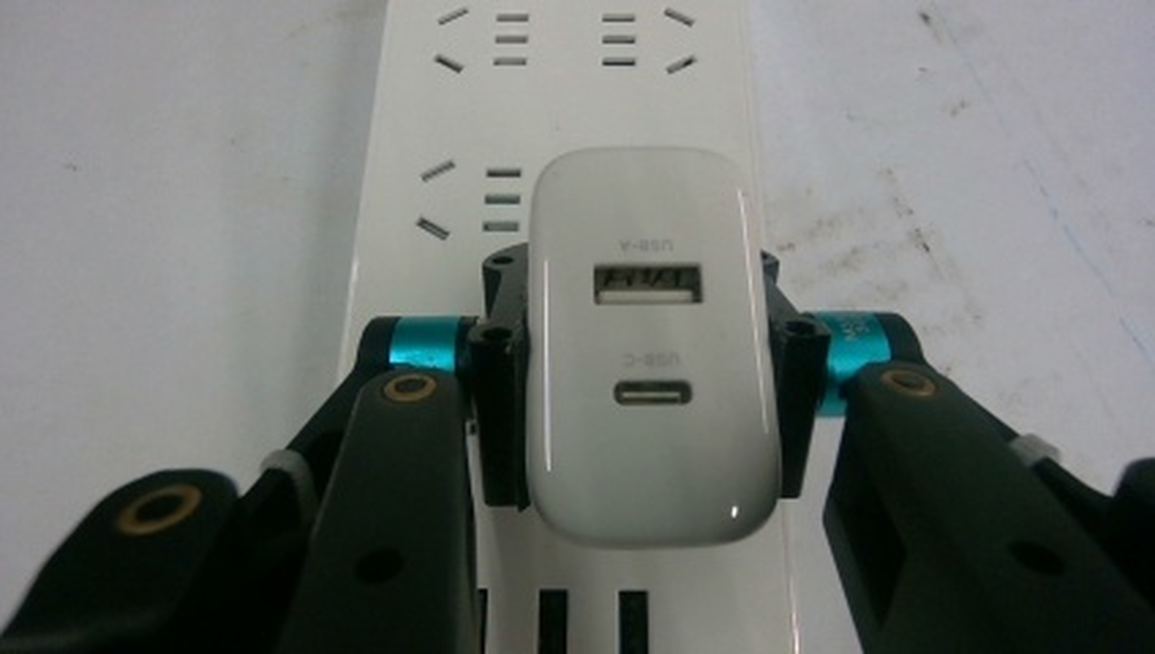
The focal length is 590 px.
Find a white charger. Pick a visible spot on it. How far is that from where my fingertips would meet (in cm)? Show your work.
Where the fingertips would meet: pixel (623, 360), depth ≈ 11.2 cm
White charger: pixel (652, 415), depth ≈ 7.8 cm
Ahead = object depth - fingertip depth = 7.8 - 11.2 = -3.4 cm
Right of the fingertips ≈ 0.1 cm
Down from the fingertips ≈ 0.5 cm
Straight-line distance = sqrt(ahead^2 + right^2 + down^2) = sqrt((-3.4)^2 + 0.1^2 + 0.5^2) = 3.4 cm
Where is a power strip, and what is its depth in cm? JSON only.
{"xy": [524, 80], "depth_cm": 13.5}
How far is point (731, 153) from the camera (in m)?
0.13
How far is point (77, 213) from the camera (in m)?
0.16
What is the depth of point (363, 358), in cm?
8.7
